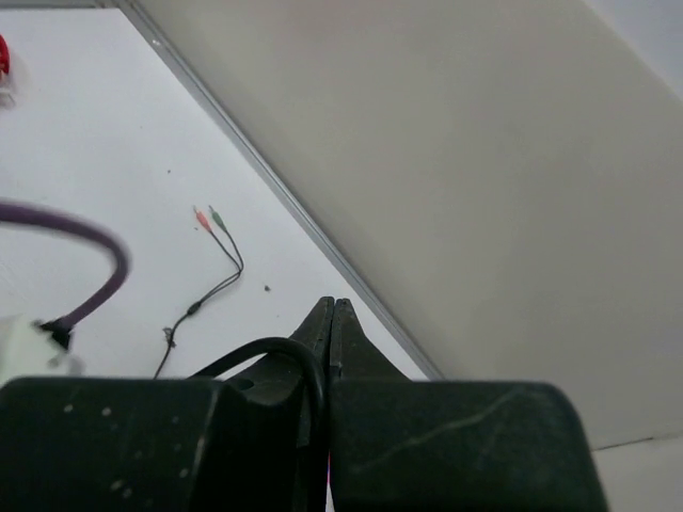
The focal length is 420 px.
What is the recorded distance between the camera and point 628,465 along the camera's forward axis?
622 mm

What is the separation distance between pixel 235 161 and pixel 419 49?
36.9cm

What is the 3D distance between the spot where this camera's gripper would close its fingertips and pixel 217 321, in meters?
0.481

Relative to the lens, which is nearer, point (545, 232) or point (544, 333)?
point (545, 232)

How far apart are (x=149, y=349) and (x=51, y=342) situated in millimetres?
301

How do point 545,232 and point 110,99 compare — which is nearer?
point 545,232

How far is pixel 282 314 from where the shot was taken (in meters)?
0.655

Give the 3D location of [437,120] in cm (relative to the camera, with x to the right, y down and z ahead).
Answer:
(12.3, -19.0, 59.6)

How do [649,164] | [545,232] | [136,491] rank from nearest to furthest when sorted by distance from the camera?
[136,491] < [649,164] < [545,232]

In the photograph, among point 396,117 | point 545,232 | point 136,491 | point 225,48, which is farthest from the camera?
point 225,48

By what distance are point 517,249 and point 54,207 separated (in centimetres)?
63.3

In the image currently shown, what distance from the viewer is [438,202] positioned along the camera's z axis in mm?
654

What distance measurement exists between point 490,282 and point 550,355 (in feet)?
0.501

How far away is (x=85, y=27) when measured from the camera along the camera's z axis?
693 millimetres

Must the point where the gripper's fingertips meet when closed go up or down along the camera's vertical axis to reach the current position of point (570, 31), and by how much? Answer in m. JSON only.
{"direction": "up", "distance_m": 0.269}

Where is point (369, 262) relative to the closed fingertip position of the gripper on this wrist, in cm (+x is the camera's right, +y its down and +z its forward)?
(4.1, -0.1, 63.9)

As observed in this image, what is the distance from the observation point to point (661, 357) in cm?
57.2

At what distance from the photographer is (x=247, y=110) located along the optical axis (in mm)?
784

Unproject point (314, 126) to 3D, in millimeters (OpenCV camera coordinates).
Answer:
(-63, -217, 716)

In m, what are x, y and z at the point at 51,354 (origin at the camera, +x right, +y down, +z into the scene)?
(-0.169, 0.057, 0.234)

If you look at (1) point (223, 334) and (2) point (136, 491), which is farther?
(1) point (223, 334)

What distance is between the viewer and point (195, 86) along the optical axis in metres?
0.781

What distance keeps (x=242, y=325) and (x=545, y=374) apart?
1.623 ft

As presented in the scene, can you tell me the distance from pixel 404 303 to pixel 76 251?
52.8 centimetres

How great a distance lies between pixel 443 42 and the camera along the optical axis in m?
0.545

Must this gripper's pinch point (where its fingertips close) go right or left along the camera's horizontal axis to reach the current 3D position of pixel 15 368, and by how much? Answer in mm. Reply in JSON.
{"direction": "left", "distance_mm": 168}

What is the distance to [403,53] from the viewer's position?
579 millimetres
